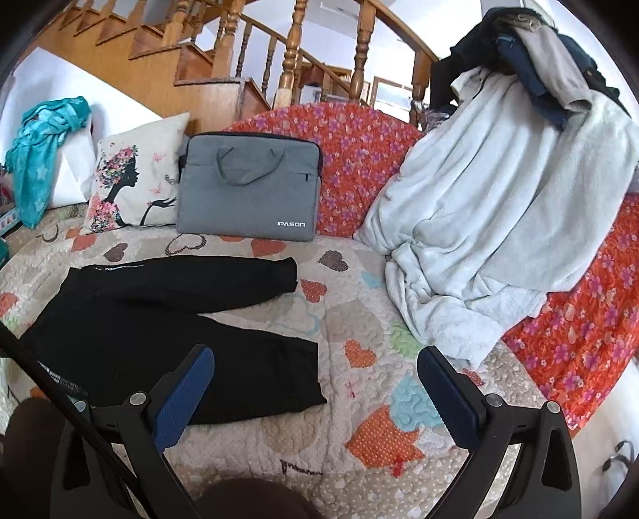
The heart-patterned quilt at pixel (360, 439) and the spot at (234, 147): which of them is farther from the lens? The spot at (234, 147).
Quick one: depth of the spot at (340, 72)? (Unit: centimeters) 257.5 centimetres.
